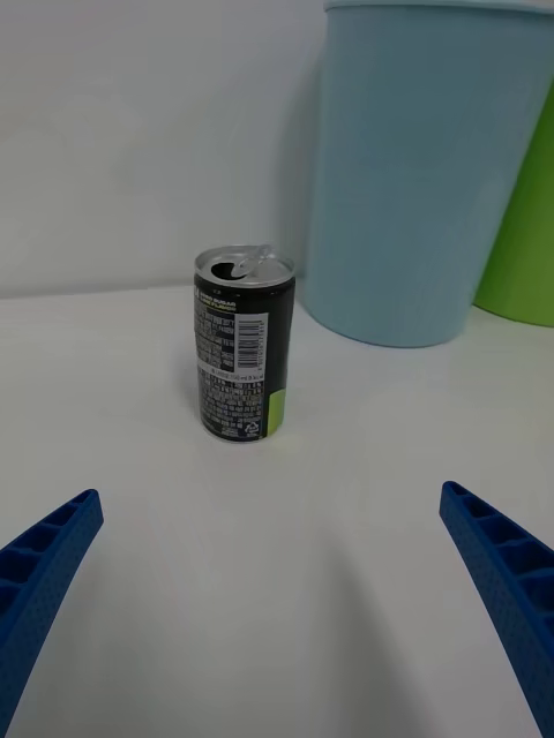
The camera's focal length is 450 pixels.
The way the lime green bin @ (519, 272) must go, vertically in the frame, to land at the light blue bin @ (421, 142) is up.
In terms of distance from the viewer, the lime green bin @ (519, 272) is, compared with the can @ (242, 311), farther.
Taking the lime green bin @ (519, 272) as reference, the light blue bin @ (421, 142) appears on the left side in the photo.
The translation of the light blue bin @ (421, 142) that puts it where the can @ (242, 311) is, in camera coordinates, is 10.9 centimetres left, 11.6 centimetres down and 6.4 centimetres back.
